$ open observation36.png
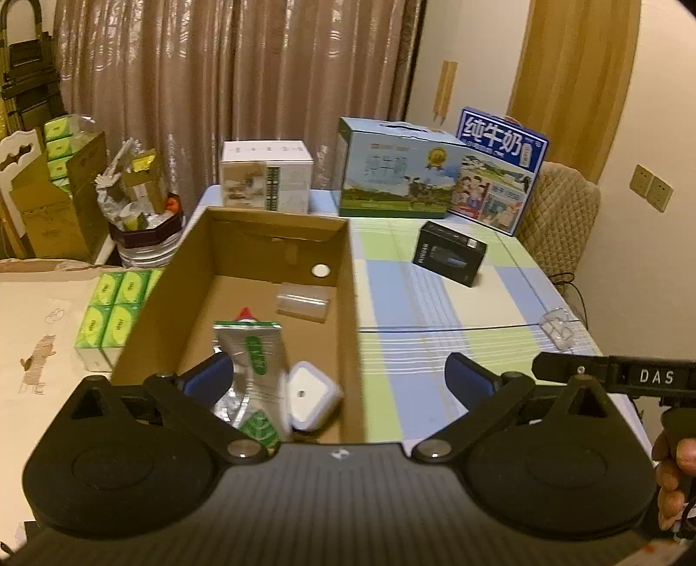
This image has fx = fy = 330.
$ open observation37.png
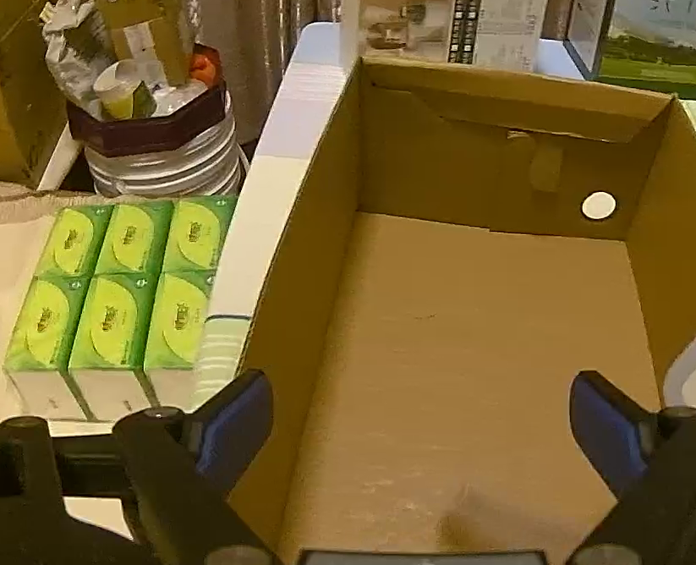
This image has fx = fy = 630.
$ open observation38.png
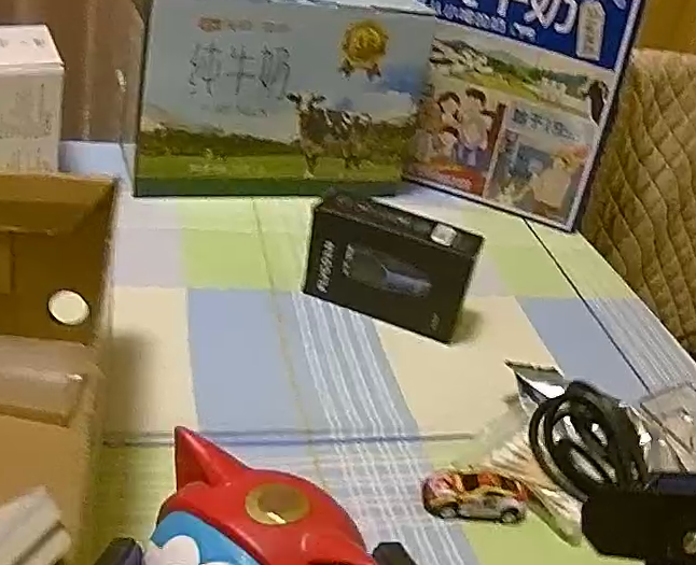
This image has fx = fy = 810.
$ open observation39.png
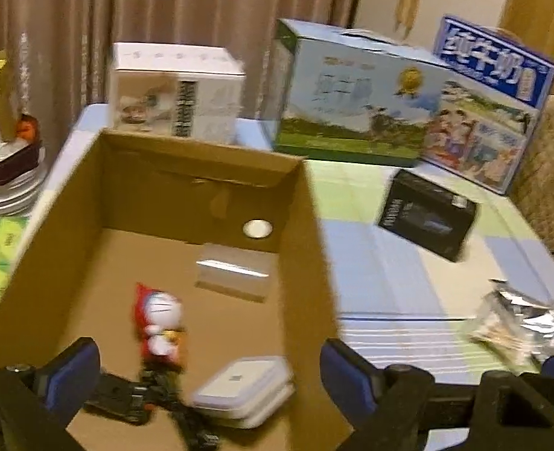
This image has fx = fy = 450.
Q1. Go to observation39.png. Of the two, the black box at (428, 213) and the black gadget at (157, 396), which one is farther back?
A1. The black box

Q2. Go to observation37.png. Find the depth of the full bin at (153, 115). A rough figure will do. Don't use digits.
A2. Thirty-nine inches

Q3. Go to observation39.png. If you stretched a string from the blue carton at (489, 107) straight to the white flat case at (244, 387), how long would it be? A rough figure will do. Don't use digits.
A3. Twenty-six inches

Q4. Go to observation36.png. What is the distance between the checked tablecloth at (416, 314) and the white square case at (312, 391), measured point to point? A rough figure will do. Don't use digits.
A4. Ten inches

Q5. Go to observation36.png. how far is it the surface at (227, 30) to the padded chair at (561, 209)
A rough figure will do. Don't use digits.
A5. Fifty-eight inches

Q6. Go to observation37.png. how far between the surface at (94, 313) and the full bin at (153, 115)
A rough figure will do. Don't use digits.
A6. Nineteen inches

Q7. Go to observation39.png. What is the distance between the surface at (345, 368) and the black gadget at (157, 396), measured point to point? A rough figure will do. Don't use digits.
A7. Ten inches

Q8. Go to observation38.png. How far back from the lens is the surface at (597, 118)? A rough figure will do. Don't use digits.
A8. Thirty-one inches

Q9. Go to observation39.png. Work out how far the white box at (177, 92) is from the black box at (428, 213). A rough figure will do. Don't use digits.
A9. Fifteen inches

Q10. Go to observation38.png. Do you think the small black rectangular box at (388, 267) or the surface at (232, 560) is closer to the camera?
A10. The surface at (232, 560)

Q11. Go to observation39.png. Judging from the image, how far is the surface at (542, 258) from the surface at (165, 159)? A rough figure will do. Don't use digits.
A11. Twenty-four inches

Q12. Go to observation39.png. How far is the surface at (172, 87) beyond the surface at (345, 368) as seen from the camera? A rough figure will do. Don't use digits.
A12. Eighteen inches

